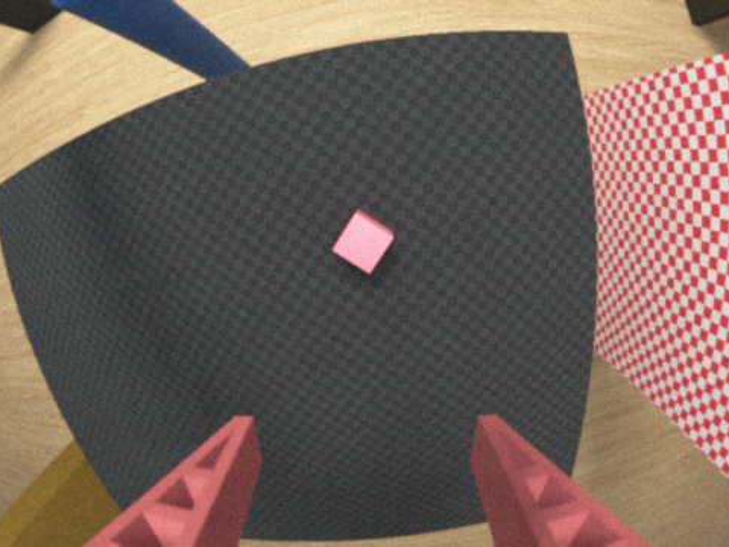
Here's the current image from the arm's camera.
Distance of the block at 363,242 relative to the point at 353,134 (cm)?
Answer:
9.4cm
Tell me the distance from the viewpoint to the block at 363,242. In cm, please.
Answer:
28.0cm
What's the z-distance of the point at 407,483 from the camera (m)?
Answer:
0.387m
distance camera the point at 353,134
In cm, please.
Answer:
29.1cm
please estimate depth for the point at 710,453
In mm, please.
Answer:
352mm
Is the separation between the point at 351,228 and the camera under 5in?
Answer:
No
